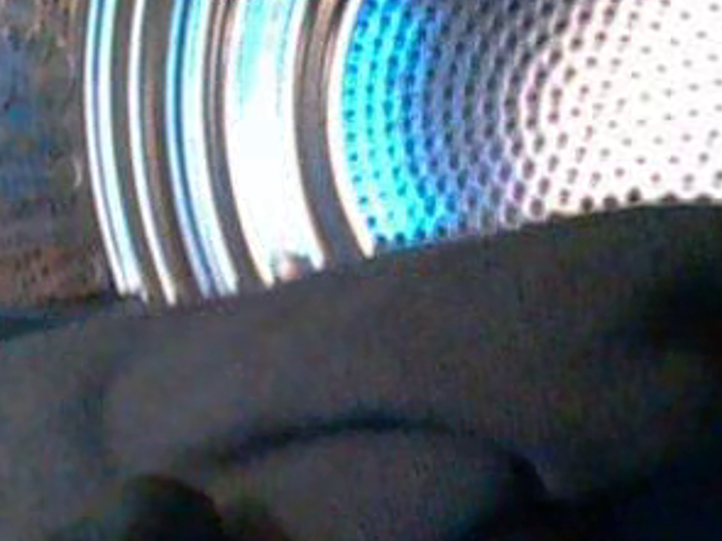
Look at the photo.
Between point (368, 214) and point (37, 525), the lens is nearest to point (37, 525).
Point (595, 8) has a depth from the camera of 0.49 m.
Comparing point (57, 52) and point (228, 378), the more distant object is point (57, 52).
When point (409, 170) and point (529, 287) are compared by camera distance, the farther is point (409, 170).
